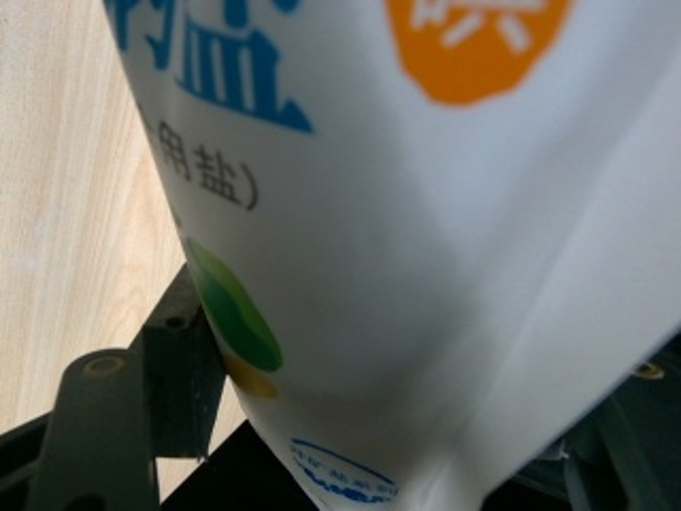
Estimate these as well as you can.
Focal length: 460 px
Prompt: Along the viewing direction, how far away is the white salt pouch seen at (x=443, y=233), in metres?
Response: Close to 0.051 metres.

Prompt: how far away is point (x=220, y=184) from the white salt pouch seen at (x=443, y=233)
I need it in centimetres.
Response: They're about 2.6 centimetres apart.

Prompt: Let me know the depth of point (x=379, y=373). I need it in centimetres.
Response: Approximately 6.5 centimetres.

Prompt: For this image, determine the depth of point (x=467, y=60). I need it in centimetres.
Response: About 4.1 centimetres.

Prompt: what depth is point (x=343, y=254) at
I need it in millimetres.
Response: Roughly 53 millimetres.

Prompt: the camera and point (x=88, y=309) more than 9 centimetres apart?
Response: yes

